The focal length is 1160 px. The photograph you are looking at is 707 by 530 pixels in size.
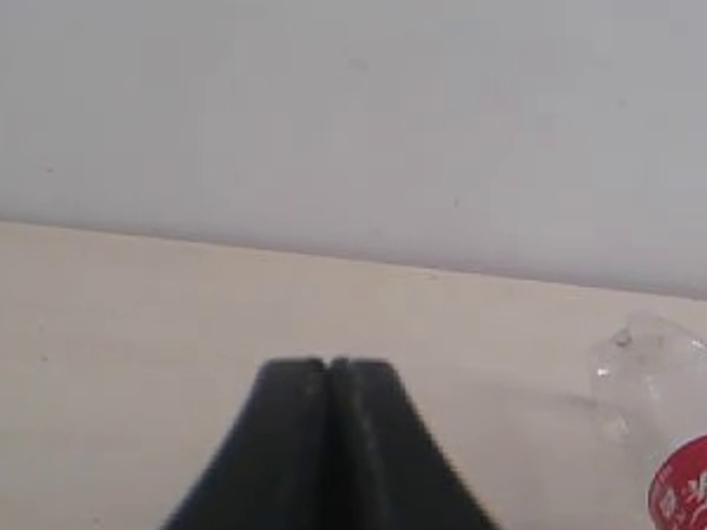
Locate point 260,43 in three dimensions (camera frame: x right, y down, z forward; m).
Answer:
(-0.054, -0.127, 0.658)

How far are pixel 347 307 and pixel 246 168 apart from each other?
0.106 m

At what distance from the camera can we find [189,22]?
0.647m

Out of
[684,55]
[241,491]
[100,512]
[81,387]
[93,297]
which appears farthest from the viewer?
[684,55]

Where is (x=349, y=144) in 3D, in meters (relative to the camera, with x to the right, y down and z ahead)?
(-0.002, -0.072, 0.693)

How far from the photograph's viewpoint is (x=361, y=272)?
708mm

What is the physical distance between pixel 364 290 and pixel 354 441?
0.588 m

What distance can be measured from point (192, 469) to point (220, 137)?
0.236m

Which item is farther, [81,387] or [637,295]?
[637,295]

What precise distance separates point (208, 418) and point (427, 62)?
0.843 ft

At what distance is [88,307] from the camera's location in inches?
24.06

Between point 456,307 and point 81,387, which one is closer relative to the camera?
point 81,387

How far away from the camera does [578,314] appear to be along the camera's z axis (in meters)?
0.709

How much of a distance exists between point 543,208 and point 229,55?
220mm

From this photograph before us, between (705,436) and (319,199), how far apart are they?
291mm

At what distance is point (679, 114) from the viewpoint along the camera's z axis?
71.3 cm

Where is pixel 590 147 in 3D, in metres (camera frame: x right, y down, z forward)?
(0.146, -0.073, 0.715)

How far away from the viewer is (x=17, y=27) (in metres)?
0.640

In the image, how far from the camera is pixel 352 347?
0.630 meters

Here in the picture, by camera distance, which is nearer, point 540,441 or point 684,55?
point 540,441

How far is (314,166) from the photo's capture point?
27.41 inches

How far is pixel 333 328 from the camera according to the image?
2.100 ft

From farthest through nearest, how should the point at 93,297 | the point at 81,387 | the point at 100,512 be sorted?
the point at 93,297
the point at 81,387
the point at 100,512
